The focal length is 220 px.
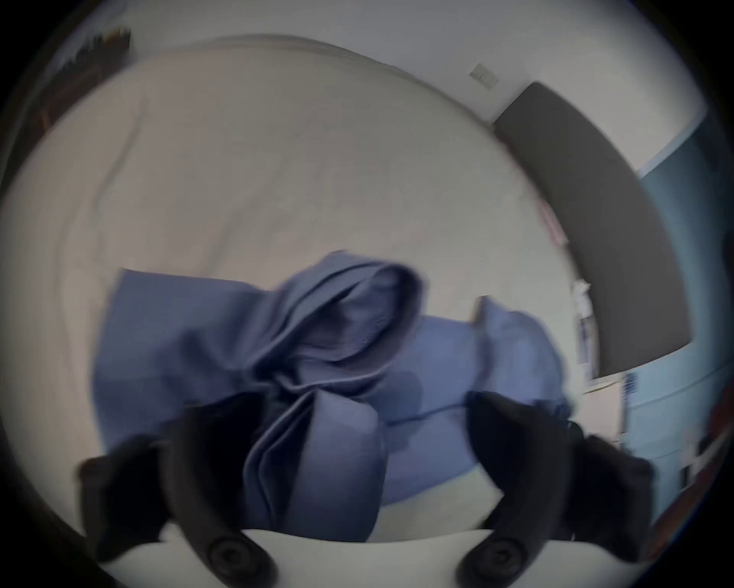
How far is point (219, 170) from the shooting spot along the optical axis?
144 mm

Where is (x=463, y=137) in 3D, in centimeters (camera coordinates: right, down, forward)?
(26.9, -43.8, 46.2)

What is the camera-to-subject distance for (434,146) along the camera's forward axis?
0.332m

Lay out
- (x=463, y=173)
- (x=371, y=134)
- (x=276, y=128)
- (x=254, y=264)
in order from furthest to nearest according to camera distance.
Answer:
(x=463, y=173) > (x=371, y=134) > (x=276, y=128) > (x=254, y=264)

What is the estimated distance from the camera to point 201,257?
11.9 centimetres

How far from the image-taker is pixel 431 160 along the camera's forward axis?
29.8cm

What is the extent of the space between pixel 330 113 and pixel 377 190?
6.76 inches

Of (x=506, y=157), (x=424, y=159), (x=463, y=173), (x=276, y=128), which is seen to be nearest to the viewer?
(x=276, y=128)

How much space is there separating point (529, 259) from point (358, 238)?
37.4cm

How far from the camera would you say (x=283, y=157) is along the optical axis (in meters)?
0.178

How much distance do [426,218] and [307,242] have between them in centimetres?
14.4

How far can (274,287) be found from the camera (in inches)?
5.33

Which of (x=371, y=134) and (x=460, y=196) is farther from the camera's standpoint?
(x=460, y=196)

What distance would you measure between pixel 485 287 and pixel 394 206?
146 mm

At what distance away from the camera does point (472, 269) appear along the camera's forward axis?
0.240m

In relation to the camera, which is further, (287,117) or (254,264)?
(287,117)

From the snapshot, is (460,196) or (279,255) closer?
(279,255)

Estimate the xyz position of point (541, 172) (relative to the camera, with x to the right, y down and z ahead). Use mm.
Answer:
(851, -595, 718)

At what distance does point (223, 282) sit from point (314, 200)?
0.341 feet

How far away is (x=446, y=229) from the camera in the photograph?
24.2 centimetres

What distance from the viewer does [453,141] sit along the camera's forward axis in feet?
1.316

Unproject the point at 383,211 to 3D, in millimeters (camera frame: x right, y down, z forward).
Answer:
(16, -83, 205)

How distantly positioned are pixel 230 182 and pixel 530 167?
4.139 feet
